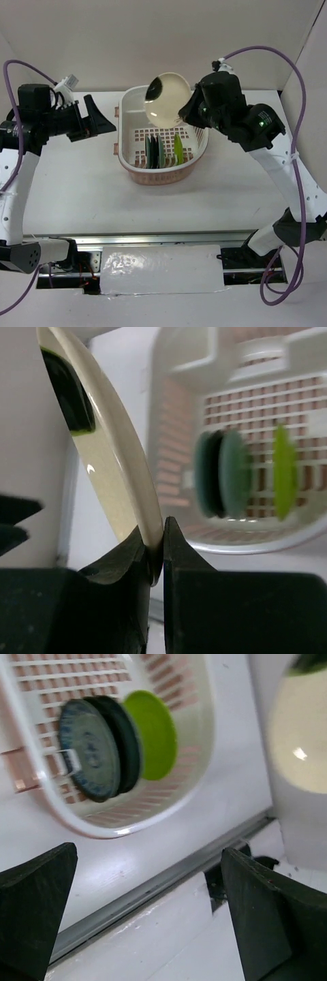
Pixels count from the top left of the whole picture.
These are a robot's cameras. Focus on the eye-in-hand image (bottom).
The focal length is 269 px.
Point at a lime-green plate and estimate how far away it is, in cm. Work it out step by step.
Position in the image: (151, 734)
Endpoints: (142, 690), (164, 776)
Apparent span = sqrt((164 - 142)^2 + (776 - 690)^2) = 89 px
Real span ≈ 13.9 cm
Distance from the camera = focal length * real span / apparent span = 269 * 13.9 / 89 = 42.0 cm
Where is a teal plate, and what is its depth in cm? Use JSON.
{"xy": [88, 748], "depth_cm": 39.0}
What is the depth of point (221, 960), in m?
0.727
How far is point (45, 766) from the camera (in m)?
0.281
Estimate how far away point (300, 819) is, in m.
0.852
